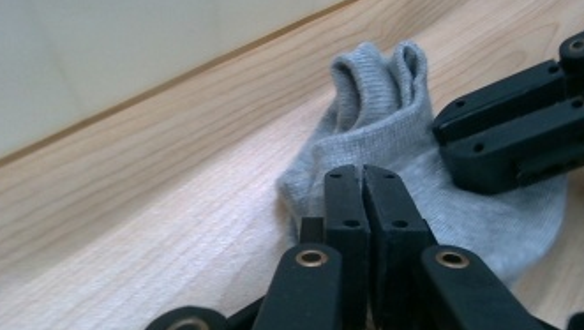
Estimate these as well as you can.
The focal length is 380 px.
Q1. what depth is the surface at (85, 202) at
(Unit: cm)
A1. 12.4 cm

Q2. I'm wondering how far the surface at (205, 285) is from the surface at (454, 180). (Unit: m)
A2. 0.077 m

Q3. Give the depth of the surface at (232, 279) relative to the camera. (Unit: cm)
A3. 11.2 cm

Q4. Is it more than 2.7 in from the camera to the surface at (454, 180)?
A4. Yes

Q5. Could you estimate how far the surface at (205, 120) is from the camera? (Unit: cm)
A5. 14.9 cm

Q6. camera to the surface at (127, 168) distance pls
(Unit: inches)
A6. 5.2 in

